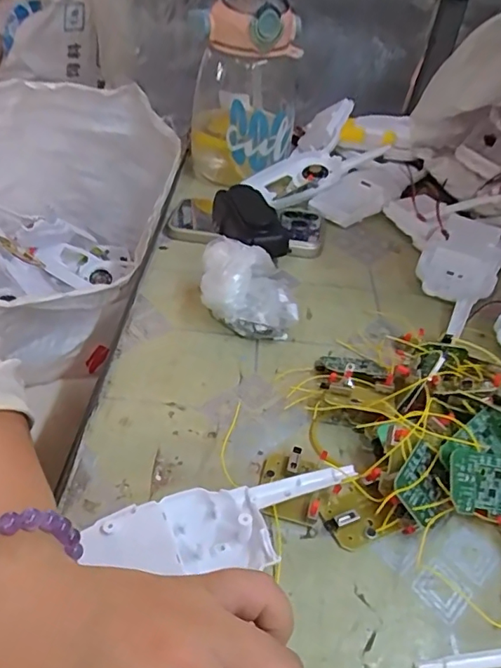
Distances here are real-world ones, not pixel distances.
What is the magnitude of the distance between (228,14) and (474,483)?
1.556ft

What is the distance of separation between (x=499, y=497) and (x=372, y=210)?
354mm

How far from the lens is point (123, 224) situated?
744 mm

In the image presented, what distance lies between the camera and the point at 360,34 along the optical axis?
34.87 inches

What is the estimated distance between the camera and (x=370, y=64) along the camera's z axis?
0.905 m

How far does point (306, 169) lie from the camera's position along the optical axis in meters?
0.603

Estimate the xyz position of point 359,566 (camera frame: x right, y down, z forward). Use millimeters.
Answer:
(56, 120, 257)

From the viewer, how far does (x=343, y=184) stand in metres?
0.587

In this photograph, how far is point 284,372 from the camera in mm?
363

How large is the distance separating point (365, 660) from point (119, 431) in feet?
0.591

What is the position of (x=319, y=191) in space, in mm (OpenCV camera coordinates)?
(71, -146, 574)

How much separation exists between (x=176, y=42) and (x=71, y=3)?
35.5 cm

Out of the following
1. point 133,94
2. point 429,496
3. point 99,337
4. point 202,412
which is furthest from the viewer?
point 133,94

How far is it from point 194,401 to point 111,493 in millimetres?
85

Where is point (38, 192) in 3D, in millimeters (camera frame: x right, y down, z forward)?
(-280, -183, 689)

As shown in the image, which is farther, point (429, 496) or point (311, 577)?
point (429, 496)

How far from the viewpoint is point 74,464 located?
283mm

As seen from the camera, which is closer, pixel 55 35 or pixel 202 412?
pixel 202 412

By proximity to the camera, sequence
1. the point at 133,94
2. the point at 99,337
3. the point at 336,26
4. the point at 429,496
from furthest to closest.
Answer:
the point at 336,26 > the point at 133,94 > the point at 99,337 > the point at 429,496

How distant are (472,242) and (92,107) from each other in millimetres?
443

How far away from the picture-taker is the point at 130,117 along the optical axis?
2.100 ft

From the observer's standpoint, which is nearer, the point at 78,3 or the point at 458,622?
the point at 458,622

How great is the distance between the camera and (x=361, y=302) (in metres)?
0.446
